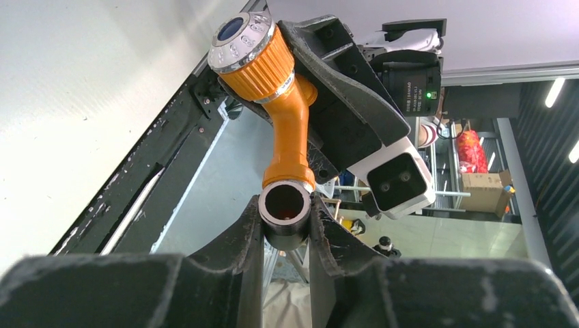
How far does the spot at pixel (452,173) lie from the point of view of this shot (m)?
4.143m
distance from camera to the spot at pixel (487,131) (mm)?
4493mm
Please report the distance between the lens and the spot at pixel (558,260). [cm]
333.5cm
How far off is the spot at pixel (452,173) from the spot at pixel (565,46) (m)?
3.859m
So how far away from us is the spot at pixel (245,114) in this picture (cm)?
69.4cm
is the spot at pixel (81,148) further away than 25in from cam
no
